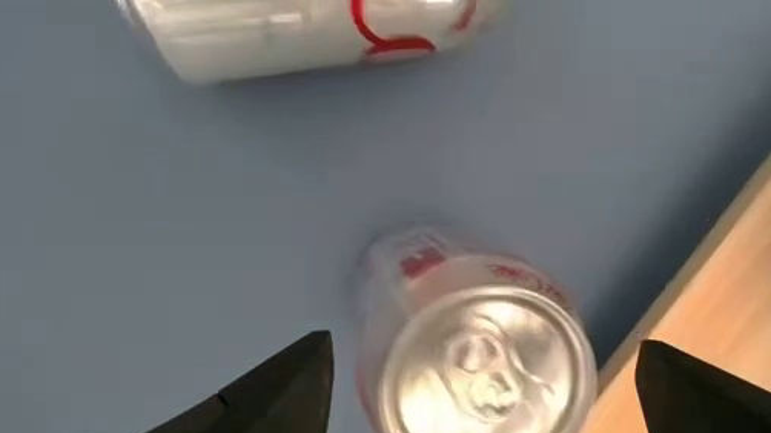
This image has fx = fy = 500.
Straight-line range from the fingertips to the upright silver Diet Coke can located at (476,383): 1.9 centimeters.
